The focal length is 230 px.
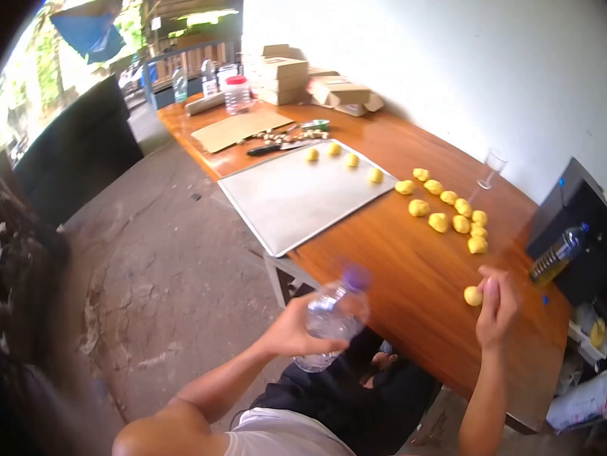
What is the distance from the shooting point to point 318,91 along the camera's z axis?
35.89 inches

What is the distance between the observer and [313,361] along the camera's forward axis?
1.099 feet

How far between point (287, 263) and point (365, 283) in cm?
37.7

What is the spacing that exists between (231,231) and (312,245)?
46.56 inches

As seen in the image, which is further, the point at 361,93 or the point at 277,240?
the point at 361,93

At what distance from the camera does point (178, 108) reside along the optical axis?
1.076 metres

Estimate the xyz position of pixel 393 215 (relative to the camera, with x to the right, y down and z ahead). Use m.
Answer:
(0.235, -0.034, 0.582)

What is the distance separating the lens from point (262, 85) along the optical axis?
107.5 cm

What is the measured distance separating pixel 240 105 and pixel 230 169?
0.506m

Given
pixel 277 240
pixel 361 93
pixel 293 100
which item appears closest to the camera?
pixel 277 240

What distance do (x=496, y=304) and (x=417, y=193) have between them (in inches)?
19.39

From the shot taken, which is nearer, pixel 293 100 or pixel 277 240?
pixel 277 240

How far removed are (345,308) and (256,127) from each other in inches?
32.37

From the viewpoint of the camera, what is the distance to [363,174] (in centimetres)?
69.0

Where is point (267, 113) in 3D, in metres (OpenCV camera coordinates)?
(-0.187, -0.555, 1.033)

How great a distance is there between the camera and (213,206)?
178.6 cm

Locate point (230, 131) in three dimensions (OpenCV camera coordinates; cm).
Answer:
(-30.9, -39.3, 87.5)

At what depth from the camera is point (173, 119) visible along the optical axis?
3.427 feet

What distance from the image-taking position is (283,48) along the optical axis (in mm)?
1146

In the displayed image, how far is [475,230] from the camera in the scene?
0.525 metres

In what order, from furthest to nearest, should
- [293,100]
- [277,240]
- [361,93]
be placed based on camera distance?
[293,100] → [361,93] → [277,240]

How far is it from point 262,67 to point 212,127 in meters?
0.409
